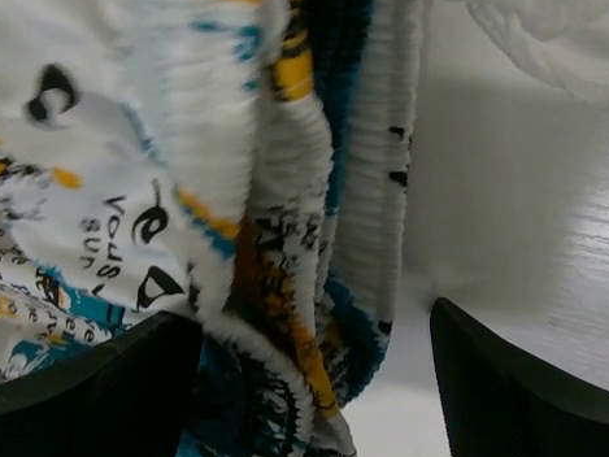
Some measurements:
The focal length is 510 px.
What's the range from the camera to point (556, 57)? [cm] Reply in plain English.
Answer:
The depth of point (556, 57) is 10.5 centimetres.
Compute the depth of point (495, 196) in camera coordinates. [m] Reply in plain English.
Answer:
Point (495, 196) appears at a camera distance of 0.124 metres.
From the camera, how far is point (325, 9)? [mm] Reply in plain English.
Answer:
The z-distance from the camera to point (325, 9) is 110 millimetres.
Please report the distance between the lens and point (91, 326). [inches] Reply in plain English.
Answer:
The distance between the lens and point (91, 326) is 6.3 inches.
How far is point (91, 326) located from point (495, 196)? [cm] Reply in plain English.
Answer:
A straight line from point (91, 326) to point (495, 196) would be 12.4 centimetres long.
